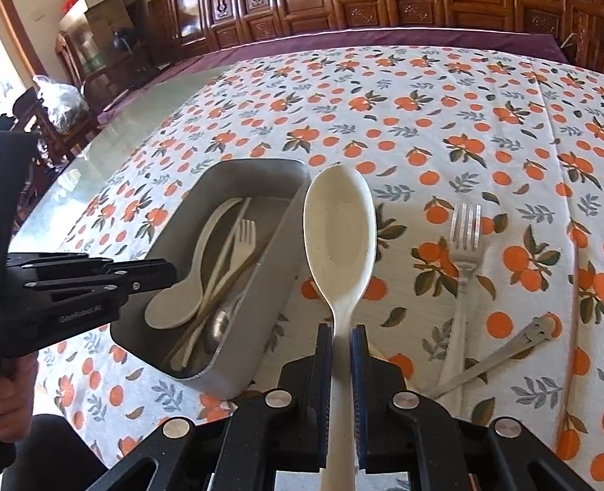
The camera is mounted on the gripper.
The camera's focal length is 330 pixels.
- Depth to point (137, 217), please.
- 42.0 cm
- hey which is further back, point (230, 173) or point (180, 61)
- point (180, 61)
- Which of these is closer to the viewer: point (409, 95) or point (251, 232)?
- point (251, 232)
